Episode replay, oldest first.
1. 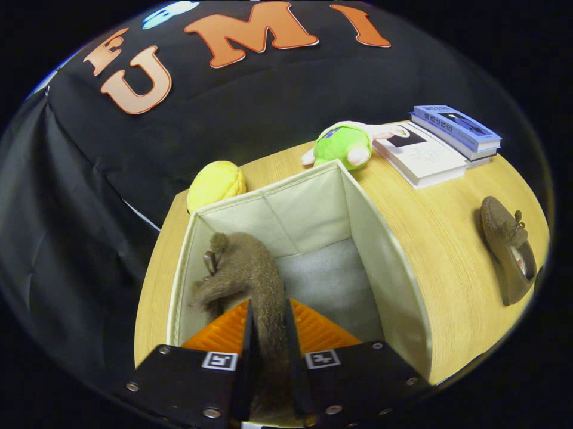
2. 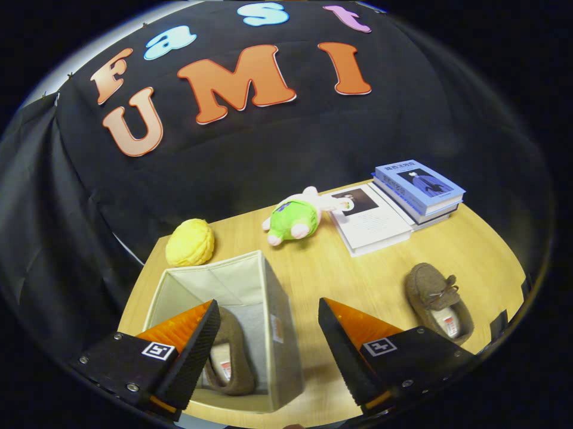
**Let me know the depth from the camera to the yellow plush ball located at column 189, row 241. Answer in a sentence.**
It's roughly 487mm from the lens.

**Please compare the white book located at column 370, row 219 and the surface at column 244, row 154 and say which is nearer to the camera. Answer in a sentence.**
The white book located at column 370, row 219 is closest.

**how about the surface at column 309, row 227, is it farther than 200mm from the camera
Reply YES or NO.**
YES

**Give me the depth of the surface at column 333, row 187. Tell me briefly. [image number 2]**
Close to 792mm.

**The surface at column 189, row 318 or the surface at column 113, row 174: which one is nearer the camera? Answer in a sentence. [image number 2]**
The nearer one is the surface at column 189, row 318.

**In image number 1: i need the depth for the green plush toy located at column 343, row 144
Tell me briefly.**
345mm from the camera.

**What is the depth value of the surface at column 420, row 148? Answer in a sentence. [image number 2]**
The surface at column 420, row 148 sits about 713mm away.

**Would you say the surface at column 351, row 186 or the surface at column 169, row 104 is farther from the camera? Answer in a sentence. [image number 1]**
The surface at column 169, row 104 is farther.

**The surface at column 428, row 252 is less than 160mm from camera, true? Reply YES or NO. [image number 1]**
NO

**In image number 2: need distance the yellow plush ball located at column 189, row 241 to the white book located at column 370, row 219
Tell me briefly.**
Close to 485mm.

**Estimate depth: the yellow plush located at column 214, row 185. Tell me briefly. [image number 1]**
Roughly 421mm from the viewpoint.

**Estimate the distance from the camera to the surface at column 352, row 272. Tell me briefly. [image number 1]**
Close to 265mm.

